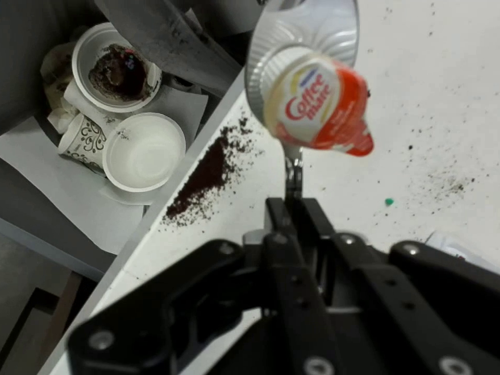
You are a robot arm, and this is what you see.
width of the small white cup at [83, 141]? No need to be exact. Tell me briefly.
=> Width-wise, the small white cup at [83, 141] comes in at 8 cm.
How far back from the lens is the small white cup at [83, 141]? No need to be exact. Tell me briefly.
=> The small white cup at [83, 141] appears at a camera distance of 70 cm.
